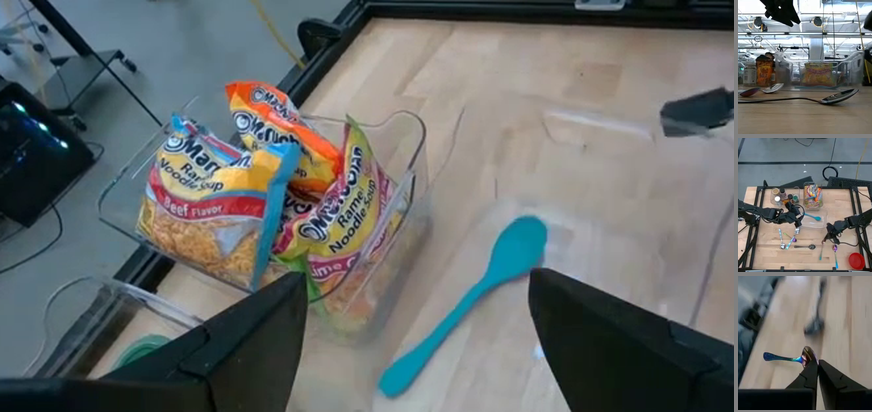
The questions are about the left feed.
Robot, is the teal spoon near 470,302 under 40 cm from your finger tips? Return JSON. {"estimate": true}
